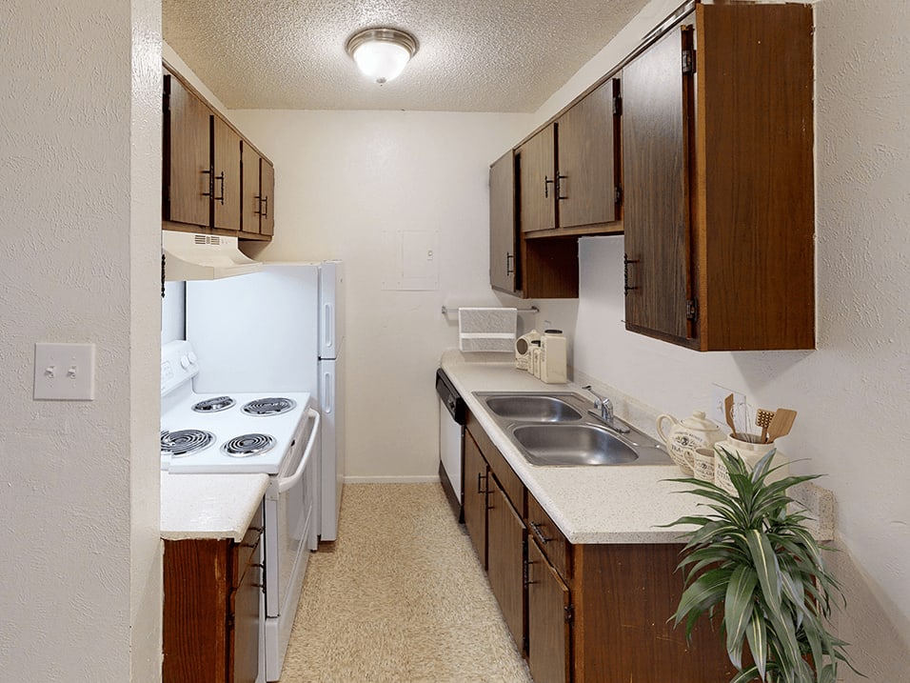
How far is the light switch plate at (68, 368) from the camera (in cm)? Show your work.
Opposite edges: (33, 372), (95, 372)
Actual span across the view ≈ 13.0 cm
Apparent span = 95 − 33 = 62 px
Focal length ≈ 610 px
Distance = focal length × actual span ÷ apparent span = 610 × 13.0 ÷ 62 = 127.9 cm
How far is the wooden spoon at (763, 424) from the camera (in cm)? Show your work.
Opposite edges: (768, 410), (761, 442)
Actual span across the view ≈ 8.4 cm
Apparent span = √((768 − 761)² + (442 − 410)²) = 33 px
Distance = focal length × actual span ÷ apparent span = 610 × 8.4 ÷ 33 = 155.3 cm
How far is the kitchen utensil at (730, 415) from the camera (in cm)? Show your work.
Opposite edges: (730, 393), (733, 437)
Actual span across the view ≈ 12.1 cm
Apparent span = √((733 − 730)² + (437 − 393)²) = 44 px
Distance = focal length × actual span ÷ apparent span = 610 × 12.1 ÷ 44 = 167.8 cm
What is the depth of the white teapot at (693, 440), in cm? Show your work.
Opposite edges: (656, 421), (724, 436)
Actual span across the view ≈ 20.9 cm
Apparent span = √((724 − 656)² + (436 − 421)²) = 70 px
Distance = focal length × actual span ÷ apparent span = 610 × 20.9 ÷ 70 = 182.1 cm
